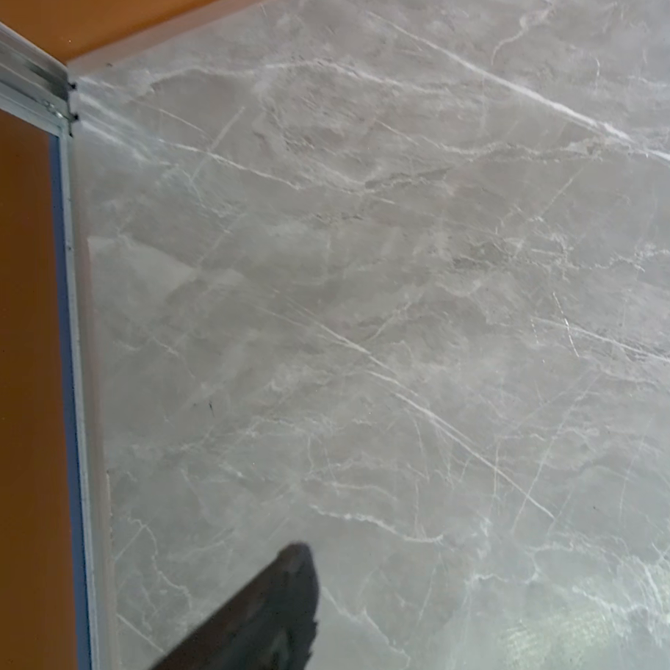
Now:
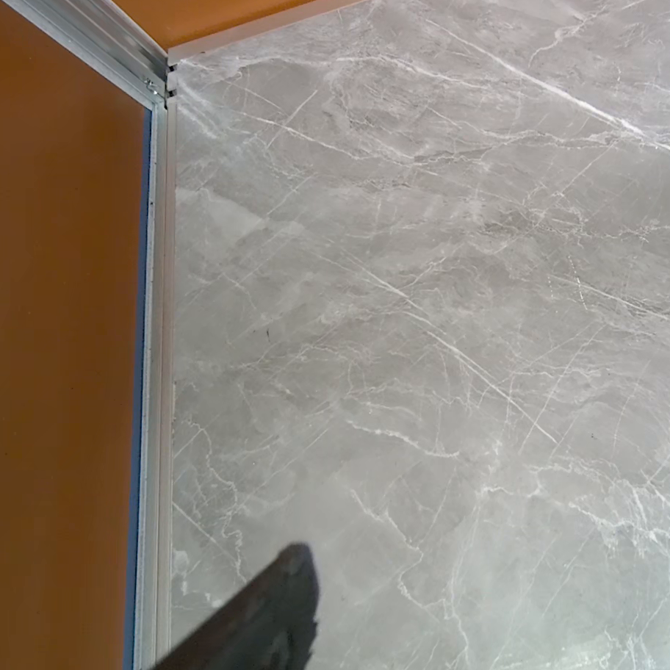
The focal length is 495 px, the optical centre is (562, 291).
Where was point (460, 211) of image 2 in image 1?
[423, 246]
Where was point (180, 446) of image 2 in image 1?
[121, 546]
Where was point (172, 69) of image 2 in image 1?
[73, 87]
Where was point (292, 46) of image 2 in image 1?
[211, 53]
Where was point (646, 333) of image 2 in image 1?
[648, 380]
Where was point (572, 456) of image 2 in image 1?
[573, 532]
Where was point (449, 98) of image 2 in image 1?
[400, 107]
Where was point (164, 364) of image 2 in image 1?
[94, 449]
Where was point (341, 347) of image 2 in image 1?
[297, 417]
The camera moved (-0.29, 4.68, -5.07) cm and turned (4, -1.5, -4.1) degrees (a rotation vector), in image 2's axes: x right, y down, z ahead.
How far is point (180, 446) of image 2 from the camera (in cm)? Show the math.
In image 1: (121, 546)
Lens distortion: small, but non-square pixels can throw off triangulation
Estimated depth ≈ 35.4 cm
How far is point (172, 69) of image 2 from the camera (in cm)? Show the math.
In image 1: (73, 87)
Lens distortion: small, but non-square pixels can throw off triangulation
Estimated depth ≈ 48.5 cm
